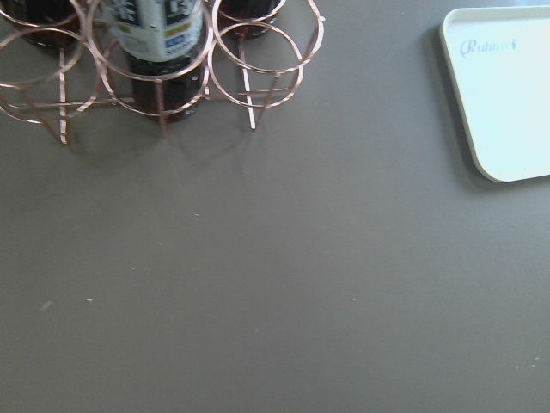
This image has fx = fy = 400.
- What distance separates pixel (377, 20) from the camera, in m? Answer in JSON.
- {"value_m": 0.449}
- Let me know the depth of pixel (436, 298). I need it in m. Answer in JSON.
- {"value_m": 0.405}
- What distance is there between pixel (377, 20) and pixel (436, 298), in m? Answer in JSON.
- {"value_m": 0.309}
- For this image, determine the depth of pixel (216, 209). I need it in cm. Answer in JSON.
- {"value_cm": 34.8}
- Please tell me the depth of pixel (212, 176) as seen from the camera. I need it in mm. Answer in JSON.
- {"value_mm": 353}
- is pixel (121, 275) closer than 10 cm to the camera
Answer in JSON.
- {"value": false}
